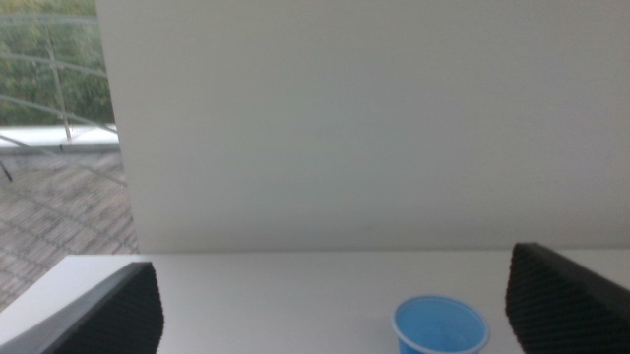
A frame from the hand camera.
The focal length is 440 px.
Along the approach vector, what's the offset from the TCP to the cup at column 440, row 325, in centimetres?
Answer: ~20.7 centimetres
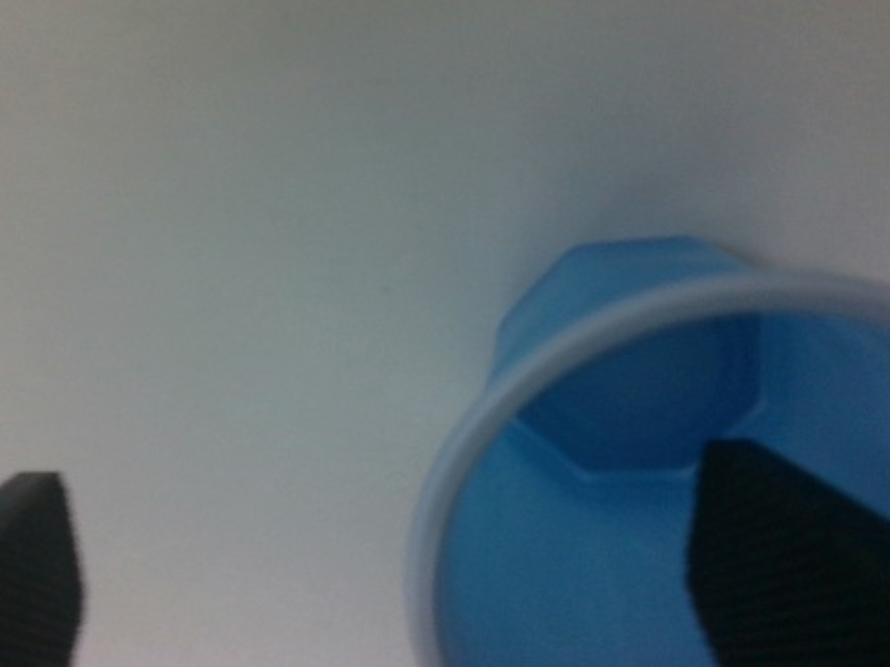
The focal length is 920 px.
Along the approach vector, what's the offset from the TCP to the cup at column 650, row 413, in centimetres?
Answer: ~4.8 centimetres
